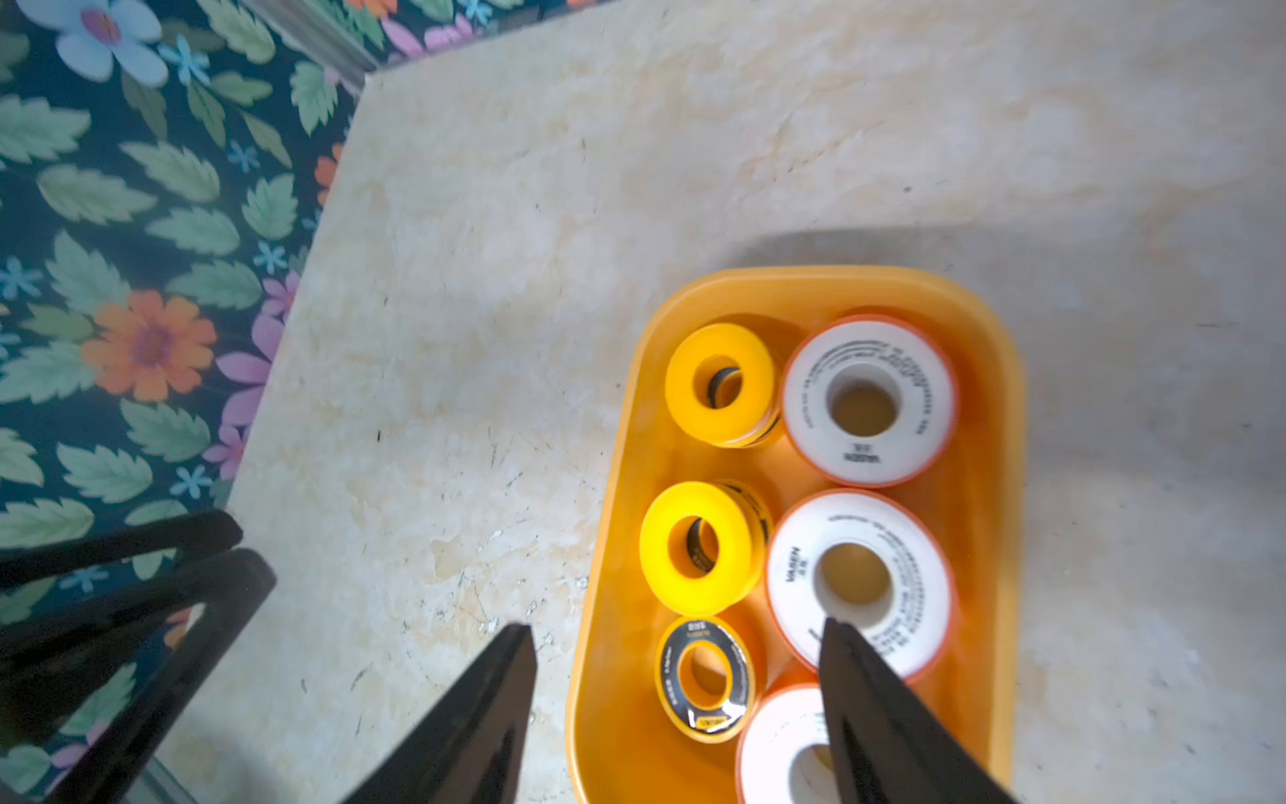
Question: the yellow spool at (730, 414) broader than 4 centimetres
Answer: yes

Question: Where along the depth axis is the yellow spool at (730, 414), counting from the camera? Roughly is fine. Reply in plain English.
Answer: 22 centimetres, roughly.

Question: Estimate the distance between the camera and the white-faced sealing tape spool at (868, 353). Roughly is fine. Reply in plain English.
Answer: Roughly 19 centimetres.

